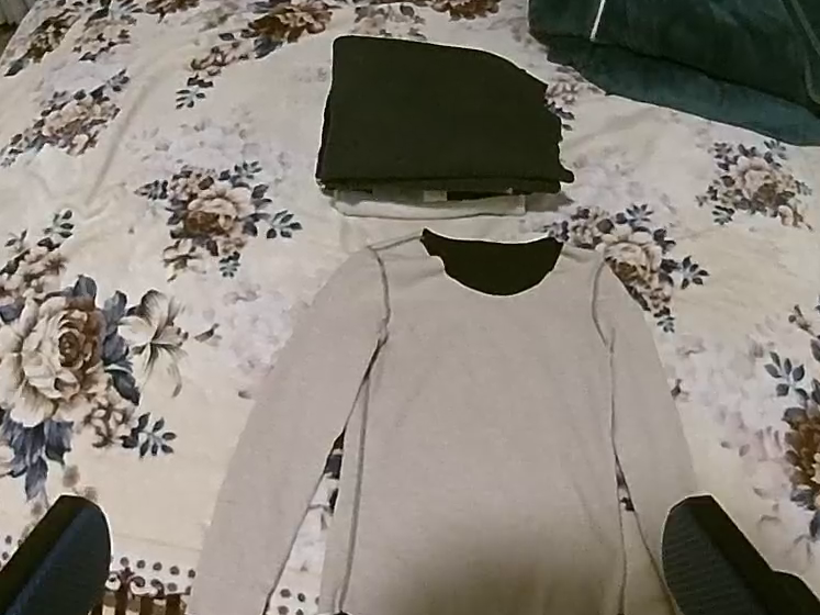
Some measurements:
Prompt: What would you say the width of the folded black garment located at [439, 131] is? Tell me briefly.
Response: My estimate is 296 millimeters.

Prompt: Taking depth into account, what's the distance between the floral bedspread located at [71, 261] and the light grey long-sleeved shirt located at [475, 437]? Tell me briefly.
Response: ~543 millimeters

